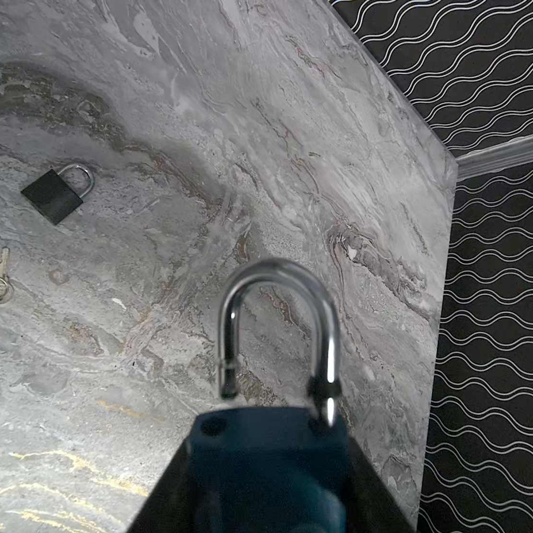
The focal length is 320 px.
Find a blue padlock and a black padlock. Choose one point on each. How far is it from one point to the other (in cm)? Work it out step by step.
Blue padlock: at (266, 456), depth ≈ 7.5 cm
Black padlock: at (54, 198), depth ≈ 25.5 cm
Difference in the image plane ≈ 19.4 cm
Depth difference = 25.5 − 7.5 = 18.0 cm
Distance = √(difference in the image plane² + depth difference²) = √(19.4² + 18.0²) = 26.5 cm
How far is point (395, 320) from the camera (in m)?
0.548
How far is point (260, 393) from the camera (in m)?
0.379
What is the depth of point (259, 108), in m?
0.392
